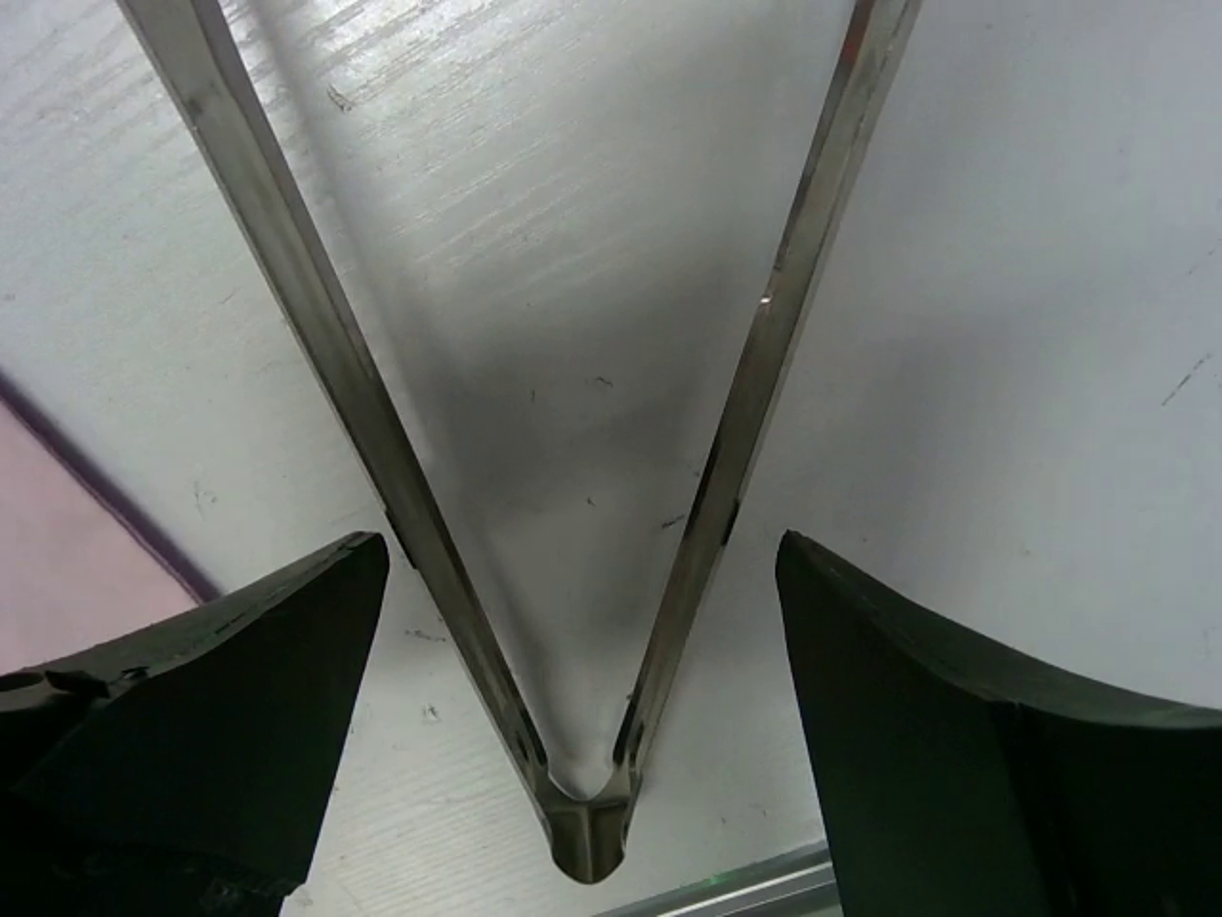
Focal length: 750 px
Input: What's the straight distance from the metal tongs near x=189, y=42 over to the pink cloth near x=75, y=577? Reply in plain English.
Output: approx 11.6 centimetres
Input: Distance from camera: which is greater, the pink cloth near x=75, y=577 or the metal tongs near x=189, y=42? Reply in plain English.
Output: The pink cloth lies farther out.
